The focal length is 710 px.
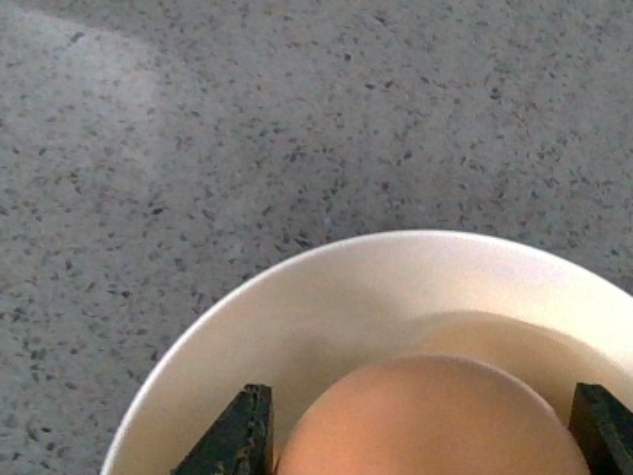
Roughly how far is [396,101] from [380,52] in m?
0.024

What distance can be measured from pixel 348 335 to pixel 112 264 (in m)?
0.081

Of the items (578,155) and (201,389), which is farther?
(578,155)

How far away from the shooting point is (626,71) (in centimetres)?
23.6

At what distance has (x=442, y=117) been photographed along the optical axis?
0.743ft

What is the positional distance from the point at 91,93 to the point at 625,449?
0.203 meters

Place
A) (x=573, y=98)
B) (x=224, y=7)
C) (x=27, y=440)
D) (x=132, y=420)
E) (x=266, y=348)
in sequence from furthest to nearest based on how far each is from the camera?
(x=224, y=7)
(x=573, y=98)
(x=27, y=440)
(x=266, y=348)
(x=132, y=420)

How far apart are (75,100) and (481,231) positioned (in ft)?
0.449

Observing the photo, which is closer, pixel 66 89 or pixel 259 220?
pixel 259 220

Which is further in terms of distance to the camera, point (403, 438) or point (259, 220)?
point (259, 220)

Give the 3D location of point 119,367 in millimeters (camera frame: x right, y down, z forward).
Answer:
(-50, 33, 182)

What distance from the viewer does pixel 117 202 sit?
211 millimetres

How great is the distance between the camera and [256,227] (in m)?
0.205

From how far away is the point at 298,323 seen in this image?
0.473 feet

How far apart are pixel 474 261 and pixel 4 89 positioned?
6.83 inches

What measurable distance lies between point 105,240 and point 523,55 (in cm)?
15.1

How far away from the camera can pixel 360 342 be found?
0.496ft

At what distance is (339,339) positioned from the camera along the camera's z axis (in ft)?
0.491

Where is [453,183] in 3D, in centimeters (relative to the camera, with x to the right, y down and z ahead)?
(4.1, -1.6, 21.2)

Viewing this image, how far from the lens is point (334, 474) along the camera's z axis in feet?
0.254

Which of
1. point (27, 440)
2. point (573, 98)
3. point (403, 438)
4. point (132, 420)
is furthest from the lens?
point (573, 98)

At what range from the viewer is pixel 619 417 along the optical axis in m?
0.088

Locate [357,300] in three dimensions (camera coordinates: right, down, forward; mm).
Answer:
(9, 13, 146)
